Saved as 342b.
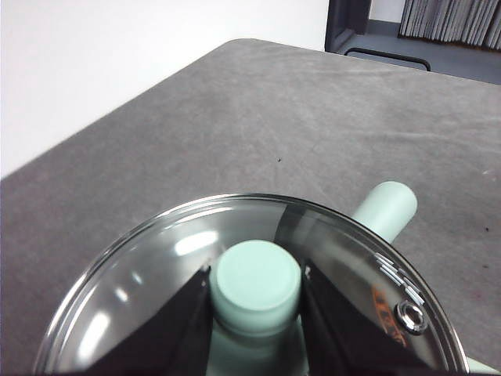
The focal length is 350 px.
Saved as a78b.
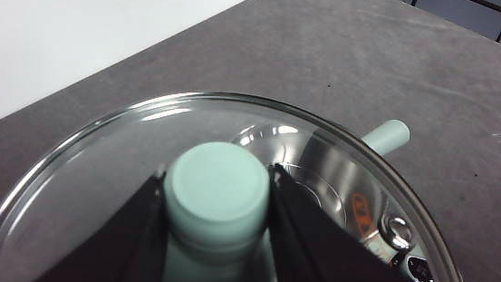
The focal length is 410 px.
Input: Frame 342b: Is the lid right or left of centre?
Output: left
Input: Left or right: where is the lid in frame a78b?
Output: left
